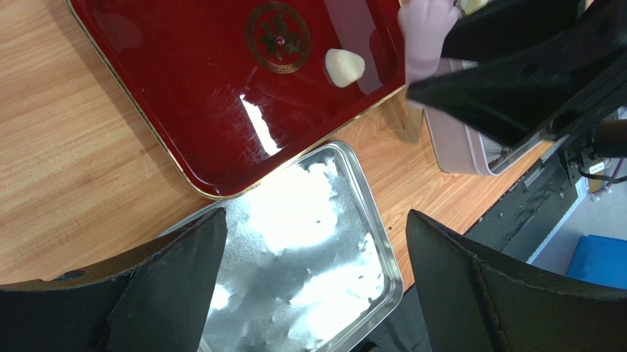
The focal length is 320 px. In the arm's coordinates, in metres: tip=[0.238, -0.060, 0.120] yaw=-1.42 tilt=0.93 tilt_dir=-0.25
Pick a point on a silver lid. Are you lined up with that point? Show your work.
Silver lid: pixel (295, 199)
Where the gripper would land if lowered vertically: (248, 197)
Error right in the picture ≈ 0.041 m
Error up in the picture ≈ -0.003 m
Picture right, in the arm's axes = (cos(yaw), sin(yaw)) = (cos(-1.42), sin(-1.42)) = (0.150, -0.989)
Picture up, in the arm's axes = (-sin(yaw), cos(yaw)) = (0.989, 0.150)
Move = error right × picture right + error up × picture up = 0.041 × (0.150, -0.989) + (-0.003) × (0.989, 0.150) = (0.003, -0.041) m
Target = tip + move = (0.238, -0.060) + (0.003, -0.041) = (0.241, -0.101) m
Distance to move = √(0.003² + (-0.041)²) = 0.041 m
Lined up (within 0.02 m)? 0.041 ≥ 0.02, so no
